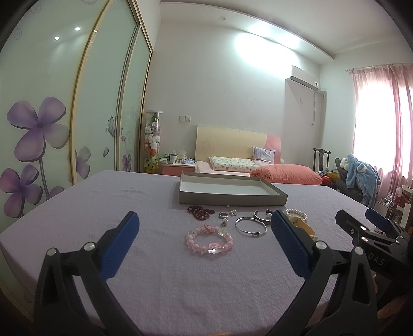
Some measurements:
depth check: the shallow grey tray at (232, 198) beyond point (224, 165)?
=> no
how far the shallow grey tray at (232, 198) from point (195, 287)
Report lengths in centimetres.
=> 27.4 cm
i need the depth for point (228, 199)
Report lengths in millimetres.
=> 412 mm
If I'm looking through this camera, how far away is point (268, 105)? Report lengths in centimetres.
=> 247.0 cm
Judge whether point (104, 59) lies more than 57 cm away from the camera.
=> yes
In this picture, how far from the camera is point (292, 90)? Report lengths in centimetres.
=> 245.7 cm
